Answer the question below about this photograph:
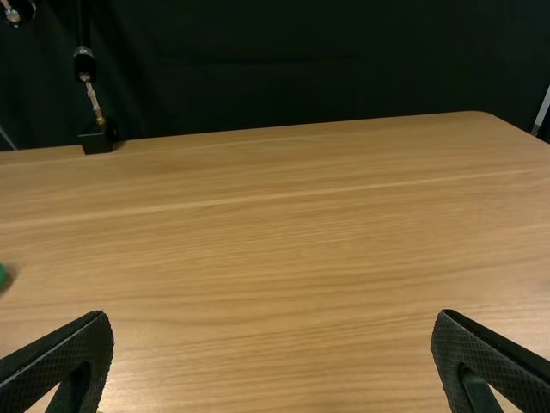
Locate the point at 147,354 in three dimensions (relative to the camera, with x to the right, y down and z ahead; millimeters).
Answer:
(-92, 111, 251)

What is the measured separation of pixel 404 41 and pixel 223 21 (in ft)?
1.15

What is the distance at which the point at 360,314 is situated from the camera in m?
0.27

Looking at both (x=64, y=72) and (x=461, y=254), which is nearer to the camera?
(x=461, y=254)

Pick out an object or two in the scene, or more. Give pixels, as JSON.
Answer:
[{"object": "green ring", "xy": [3, 274]}]

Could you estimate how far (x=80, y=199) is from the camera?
44.1 cm

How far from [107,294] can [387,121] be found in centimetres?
53.7

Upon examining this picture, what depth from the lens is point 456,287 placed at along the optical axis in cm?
28.9

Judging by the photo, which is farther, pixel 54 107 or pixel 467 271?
pixel 54 107

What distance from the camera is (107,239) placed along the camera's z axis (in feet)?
1.21

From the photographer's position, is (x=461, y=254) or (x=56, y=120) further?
(x=56, y=120)

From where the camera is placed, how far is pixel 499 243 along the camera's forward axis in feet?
1.10

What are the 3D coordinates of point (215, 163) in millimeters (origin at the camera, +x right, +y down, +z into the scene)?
(-82, -67, 506)

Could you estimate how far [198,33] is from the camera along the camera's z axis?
61.6cm

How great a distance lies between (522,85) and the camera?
0.71 metres

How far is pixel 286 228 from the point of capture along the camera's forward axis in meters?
0.37

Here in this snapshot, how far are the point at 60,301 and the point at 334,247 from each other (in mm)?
262

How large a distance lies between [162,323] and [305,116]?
55.4 cm
